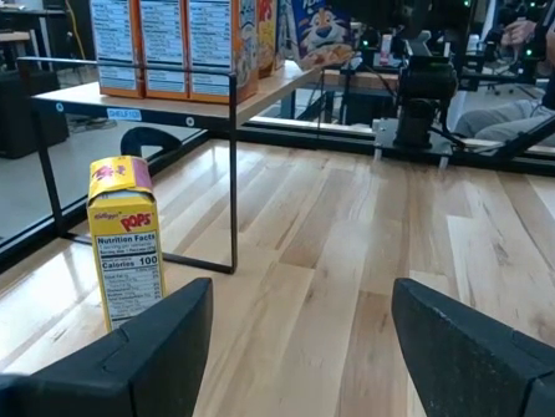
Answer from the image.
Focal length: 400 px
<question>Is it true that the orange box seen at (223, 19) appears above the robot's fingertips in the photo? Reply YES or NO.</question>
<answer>YES</answer>
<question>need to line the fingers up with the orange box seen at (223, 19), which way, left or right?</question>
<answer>left</answer>
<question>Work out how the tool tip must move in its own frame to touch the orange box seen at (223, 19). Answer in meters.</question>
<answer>0.049 left; 0.102 up; 0.259 forward</answer>
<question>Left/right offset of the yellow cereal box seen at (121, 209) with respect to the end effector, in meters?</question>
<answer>0.100 left</answer>
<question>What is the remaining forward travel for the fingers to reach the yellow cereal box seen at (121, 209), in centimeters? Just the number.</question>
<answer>13.2</answer>
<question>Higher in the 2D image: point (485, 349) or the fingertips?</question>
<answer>the fingertips</answer>
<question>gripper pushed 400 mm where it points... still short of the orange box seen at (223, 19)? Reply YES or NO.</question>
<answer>NO</answer>
